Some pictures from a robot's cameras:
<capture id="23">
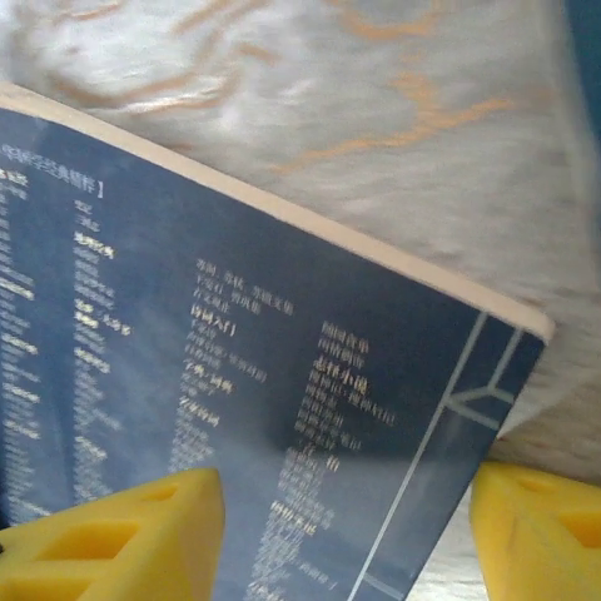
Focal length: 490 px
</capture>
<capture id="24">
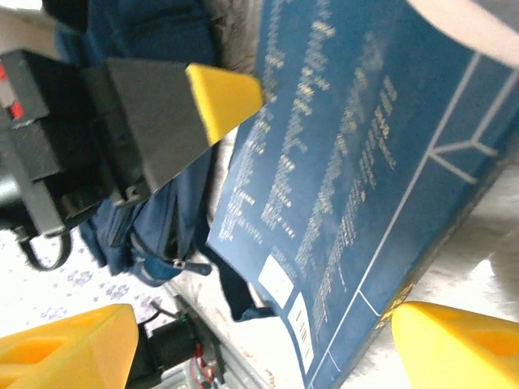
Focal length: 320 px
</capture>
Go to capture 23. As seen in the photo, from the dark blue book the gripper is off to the right.
